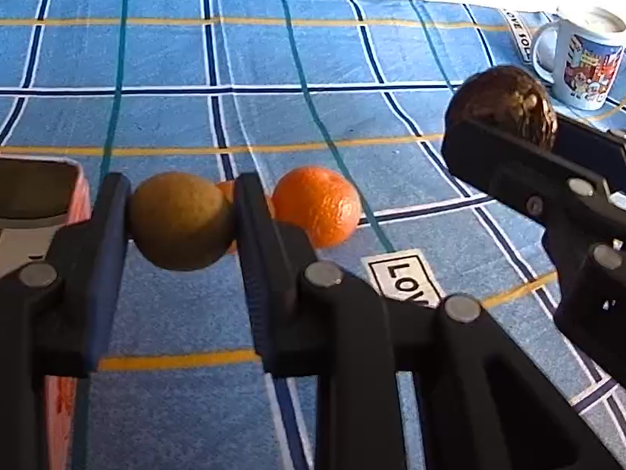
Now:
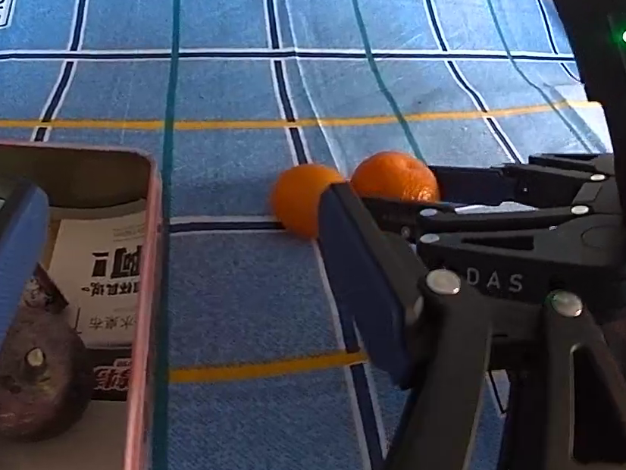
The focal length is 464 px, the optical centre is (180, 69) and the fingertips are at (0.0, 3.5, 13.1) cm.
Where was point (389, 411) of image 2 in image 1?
[307, 403]
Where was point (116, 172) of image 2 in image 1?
[52, 185]
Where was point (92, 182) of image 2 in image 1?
[31, 194]
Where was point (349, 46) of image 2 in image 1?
[285, 82]
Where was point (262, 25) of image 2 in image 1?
[201, 64]
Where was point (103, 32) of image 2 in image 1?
[53, 71]
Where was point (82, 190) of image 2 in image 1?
[22, 202]
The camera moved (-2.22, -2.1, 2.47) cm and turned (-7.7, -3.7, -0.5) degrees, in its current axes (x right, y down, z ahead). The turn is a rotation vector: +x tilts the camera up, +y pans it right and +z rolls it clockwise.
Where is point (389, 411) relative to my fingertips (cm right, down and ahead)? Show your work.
Match in image 1: (307, 403)
Lens distortion: too large to triangulate
Depth ≈ 12.9 cm
Right of the camera ≈ 8.0 cm
Down from the camera ≈ 13.1 cm
From the fingertips = (right, down, depth) - fingertips = (8.0, 13.1, 12.9) - (0.0, 3.5, 13.1) = (8.0, 9.6, -0.2) cm
Would the fingertips close on that exact spot? no
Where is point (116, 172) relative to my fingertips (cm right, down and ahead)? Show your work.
Match in image 1: (52, 185)
Lens distortion: small
Corrected for the turn = (52, 185) rotated by (7.7, 3.7, 0.5) degrees = (86, 118)
Shift in y = 118 - 172 = -54 px
Pixels from centre = 118 - 69 = 49 px
Depth = (focal length * move down - pixels from centre * move ahead) / shift = (464 * (-2.1) - 49 * 2.47) / (-54) = (-974.4 - 121.03) / (-54) = -1095.43 / (-54) = 20.3 cm
Right of the camera = (x - centre x) * depth / focal length = (116 - 180) * 20.3 / 464 = -2.8 cm
Down from the camera = (y - centre y) * depth / focal length = (172 - 69) * 20.3 / 464 = 4.5 cm
From the fingertips = (right, down, depth) - fingertips = (-2.8, 4.5, 20.3) - (0.0, 3.5, 13.1) = (-2.8, 1.0, 7.2) cm
Would the fingertips close on that exact spot? no
